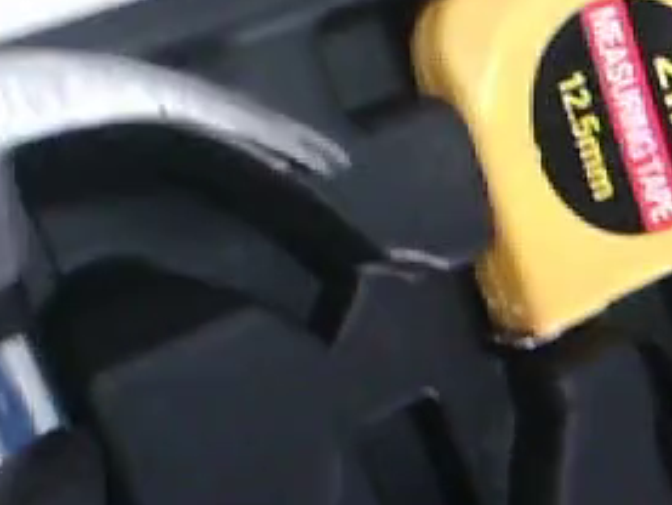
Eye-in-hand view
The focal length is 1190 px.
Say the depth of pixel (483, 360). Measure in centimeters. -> Somewhere near 20.3 centimeters.
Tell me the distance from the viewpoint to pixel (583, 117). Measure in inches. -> 7.6 inches.
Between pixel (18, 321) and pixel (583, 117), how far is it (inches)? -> It comes to 3.7 inches.
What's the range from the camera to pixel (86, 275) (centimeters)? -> Somewhere near 18.1 centimeters.
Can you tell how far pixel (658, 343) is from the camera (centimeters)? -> About 22.0 centimeters.
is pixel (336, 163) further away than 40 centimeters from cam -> no
